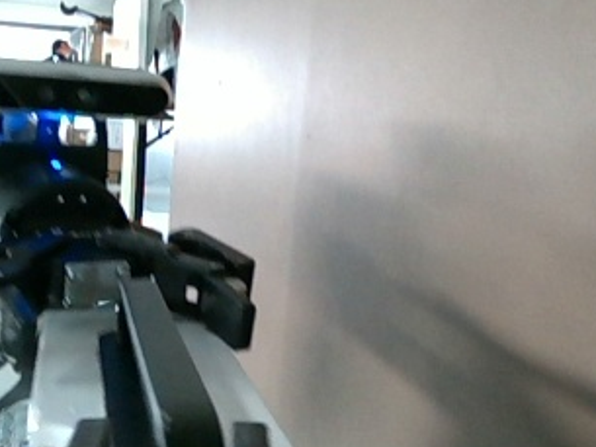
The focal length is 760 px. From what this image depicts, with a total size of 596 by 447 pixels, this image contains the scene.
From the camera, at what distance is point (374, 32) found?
0.508 metres

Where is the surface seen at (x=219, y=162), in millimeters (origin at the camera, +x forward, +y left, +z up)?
(976, 103, 79)

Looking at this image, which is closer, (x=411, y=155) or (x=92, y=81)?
(x=92, y=81)

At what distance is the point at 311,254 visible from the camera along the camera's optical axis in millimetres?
615

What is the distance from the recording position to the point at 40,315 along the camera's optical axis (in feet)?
0.873

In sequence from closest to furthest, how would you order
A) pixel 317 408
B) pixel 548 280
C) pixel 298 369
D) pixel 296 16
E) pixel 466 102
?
pixel 548 280, pixel 466 102, pixel 317 408, pixel 298 369, pixel 296 16

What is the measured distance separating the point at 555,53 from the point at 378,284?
0.206 m

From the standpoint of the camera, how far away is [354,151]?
21.05 inches

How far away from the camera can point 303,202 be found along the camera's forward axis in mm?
636

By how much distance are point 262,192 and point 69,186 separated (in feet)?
1.454

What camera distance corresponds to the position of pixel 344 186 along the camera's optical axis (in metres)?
0.549

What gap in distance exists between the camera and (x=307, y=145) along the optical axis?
63.6cm

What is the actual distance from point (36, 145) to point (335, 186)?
0.267 meters

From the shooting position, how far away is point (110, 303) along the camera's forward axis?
0.260 m

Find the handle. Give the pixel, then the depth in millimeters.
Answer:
(161,365), 162 millimeters

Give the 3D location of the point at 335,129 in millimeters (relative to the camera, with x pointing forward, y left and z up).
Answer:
(576, -27, 71)

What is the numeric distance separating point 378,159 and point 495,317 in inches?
6.46

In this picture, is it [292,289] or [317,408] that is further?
[292,289]
